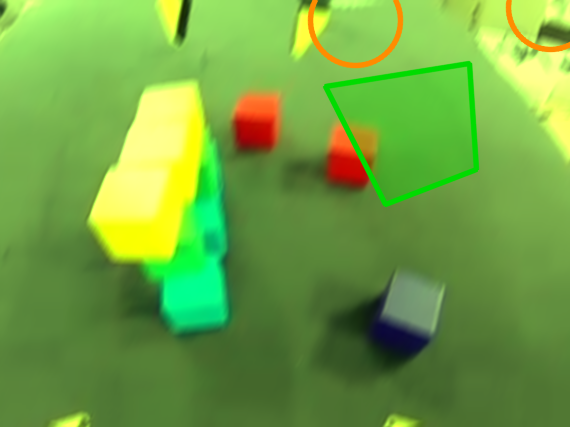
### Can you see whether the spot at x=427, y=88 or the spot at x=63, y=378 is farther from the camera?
the spot at x=427, y=88

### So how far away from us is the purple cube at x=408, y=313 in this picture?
approx. 0.19 metres

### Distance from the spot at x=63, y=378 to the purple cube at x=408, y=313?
approx. 0.20 metres

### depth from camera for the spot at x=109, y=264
approx. 0.24 metres

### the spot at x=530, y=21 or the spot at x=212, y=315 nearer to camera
the spot at x=212, y=315

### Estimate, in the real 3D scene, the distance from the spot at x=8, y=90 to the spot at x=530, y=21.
approx. 2.20 metres

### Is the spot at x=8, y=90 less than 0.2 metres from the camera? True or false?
false

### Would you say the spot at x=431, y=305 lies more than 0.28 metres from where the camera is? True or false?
false

